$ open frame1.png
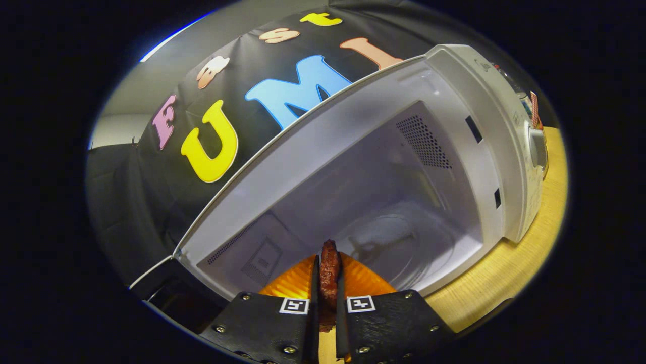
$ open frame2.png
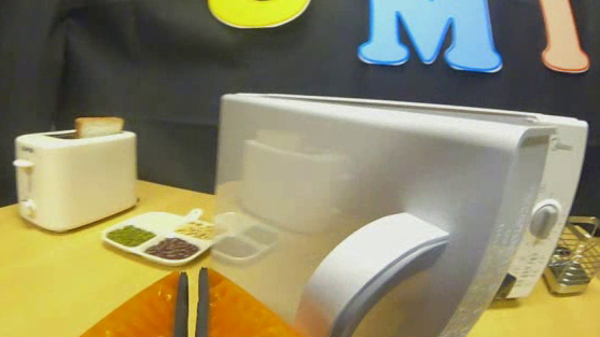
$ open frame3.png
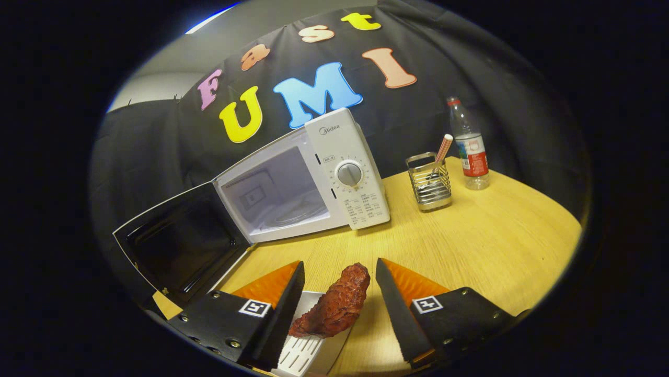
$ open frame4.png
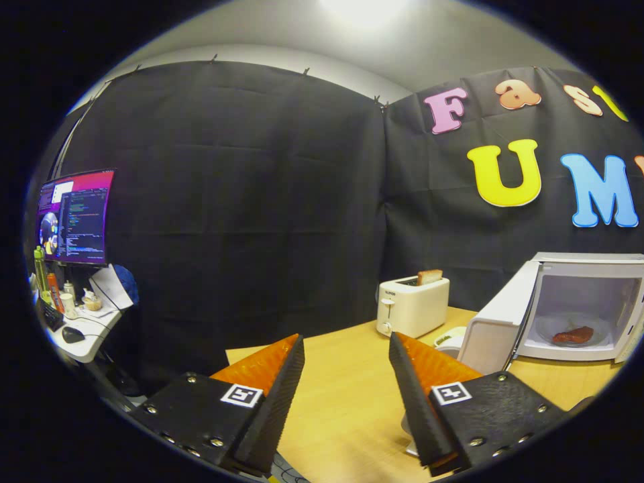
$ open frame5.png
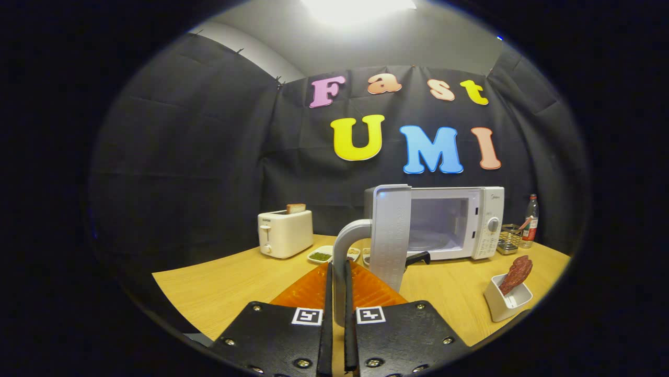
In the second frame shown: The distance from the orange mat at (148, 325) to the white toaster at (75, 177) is 46 cm.
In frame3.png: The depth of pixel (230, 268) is 33 cm.
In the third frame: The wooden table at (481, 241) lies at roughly 17 cm from the camera.
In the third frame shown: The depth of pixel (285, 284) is 10 cm.
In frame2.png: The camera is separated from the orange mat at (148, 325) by 9 cm.
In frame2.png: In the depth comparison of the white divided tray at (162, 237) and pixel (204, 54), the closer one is the white divided tray at (162, 237).
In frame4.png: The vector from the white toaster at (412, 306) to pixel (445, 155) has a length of 79 cm.
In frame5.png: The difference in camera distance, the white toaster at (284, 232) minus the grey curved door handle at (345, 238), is 37 cm.
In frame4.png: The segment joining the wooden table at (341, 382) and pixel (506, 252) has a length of 69 cm.
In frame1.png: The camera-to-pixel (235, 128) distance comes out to 48 cm.
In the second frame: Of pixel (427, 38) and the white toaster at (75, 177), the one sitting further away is pixel (427, 38).
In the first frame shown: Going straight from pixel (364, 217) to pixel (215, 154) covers 56 cm.
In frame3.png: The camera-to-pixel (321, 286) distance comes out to 22 cm.
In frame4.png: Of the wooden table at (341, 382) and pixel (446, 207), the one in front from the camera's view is the wooden table at (341, 382).
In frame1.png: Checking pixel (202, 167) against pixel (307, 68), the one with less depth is pixel (307, 68).
